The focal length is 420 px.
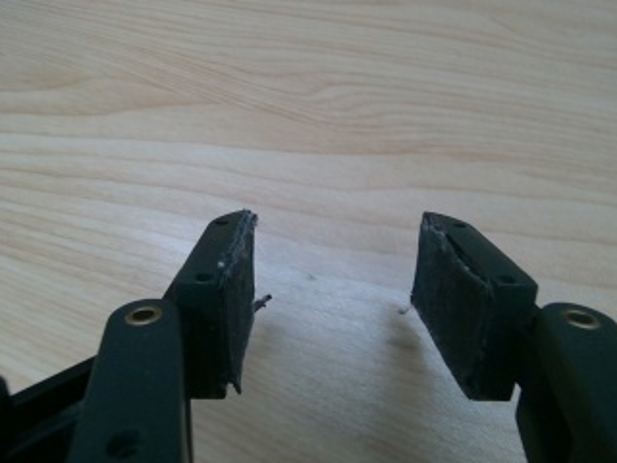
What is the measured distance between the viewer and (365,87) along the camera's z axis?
0.556 ft

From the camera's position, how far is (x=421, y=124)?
158 millimetres

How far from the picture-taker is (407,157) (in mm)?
149

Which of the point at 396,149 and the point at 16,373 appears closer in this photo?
the point at 16,373

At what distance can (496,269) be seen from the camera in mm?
74

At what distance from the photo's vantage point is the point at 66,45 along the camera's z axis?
0.187 m

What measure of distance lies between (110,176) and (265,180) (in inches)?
2.13

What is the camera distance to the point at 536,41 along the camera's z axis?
0.613 ft

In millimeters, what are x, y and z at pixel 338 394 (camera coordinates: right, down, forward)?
(8, 41, 106)

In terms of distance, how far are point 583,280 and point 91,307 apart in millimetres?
143

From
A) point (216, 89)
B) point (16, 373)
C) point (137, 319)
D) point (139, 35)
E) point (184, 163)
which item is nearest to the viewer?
point (137, 319)

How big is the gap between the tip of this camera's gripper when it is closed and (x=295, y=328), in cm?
2.3

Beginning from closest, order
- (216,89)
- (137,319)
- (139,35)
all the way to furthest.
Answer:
1. (137,319)
2. (216,89)
3. (139,35)

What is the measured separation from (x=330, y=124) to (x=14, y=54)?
0.484 ft

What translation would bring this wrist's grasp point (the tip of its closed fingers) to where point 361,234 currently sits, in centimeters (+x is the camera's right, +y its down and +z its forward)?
(0.9, -0.6, 1.9)

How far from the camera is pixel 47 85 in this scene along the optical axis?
0.563 feet

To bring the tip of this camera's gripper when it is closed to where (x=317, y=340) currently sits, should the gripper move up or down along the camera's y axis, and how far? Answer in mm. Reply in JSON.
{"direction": "down", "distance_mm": 23}

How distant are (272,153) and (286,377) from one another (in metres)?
0.078

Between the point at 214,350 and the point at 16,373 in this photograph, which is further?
the point at 16,373

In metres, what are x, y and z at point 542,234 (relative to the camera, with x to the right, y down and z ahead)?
(0.073, 0.001, 0.132)

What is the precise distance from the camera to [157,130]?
0.514 ft

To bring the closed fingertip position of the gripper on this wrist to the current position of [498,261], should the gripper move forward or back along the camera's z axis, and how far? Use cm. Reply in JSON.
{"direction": "back", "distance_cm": 3.6}

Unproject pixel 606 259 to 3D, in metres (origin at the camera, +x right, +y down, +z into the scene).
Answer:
(0.090, 0.008, 0.127)

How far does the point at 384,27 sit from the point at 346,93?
0.051m

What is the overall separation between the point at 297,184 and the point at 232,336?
0.075m

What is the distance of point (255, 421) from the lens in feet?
0.337

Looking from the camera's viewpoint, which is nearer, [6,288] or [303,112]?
[6,288]
